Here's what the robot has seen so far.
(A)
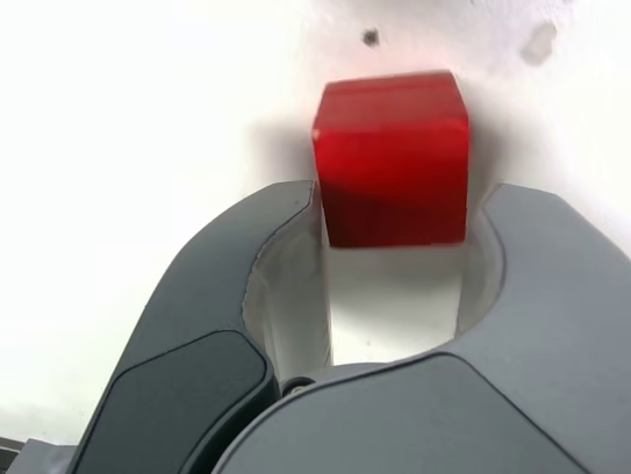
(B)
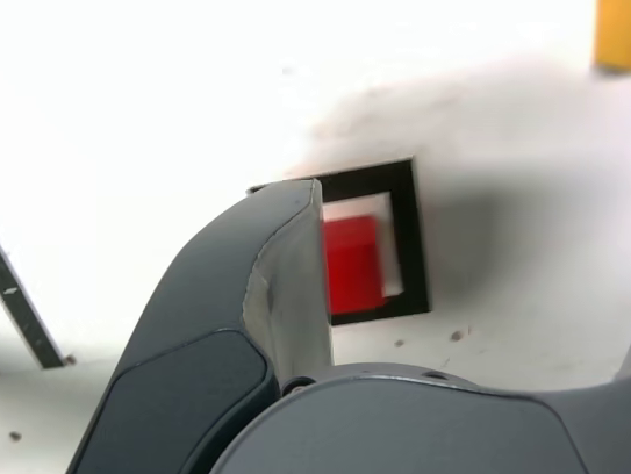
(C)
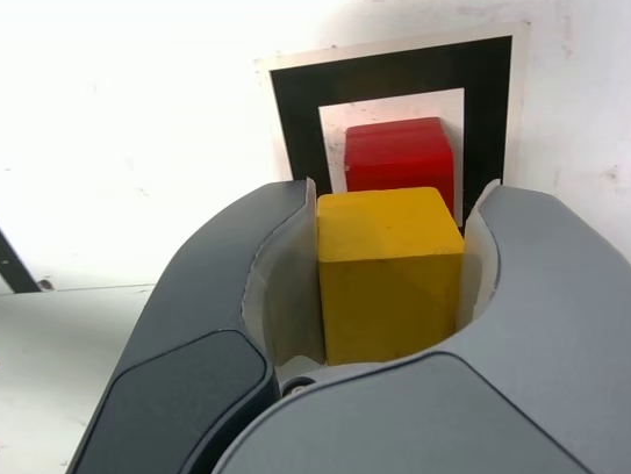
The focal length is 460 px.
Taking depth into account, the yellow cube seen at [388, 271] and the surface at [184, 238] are 15.7 cm apart.
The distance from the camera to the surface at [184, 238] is 24.4 cm.
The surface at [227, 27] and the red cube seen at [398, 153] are 8.5 cm apart.
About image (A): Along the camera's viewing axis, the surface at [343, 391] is 6.3 cm out.
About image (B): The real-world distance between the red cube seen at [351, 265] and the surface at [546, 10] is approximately 16.0 cm.
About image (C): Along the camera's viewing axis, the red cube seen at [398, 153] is 16.9 cm out.
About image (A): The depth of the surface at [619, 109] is 14.2 cm.
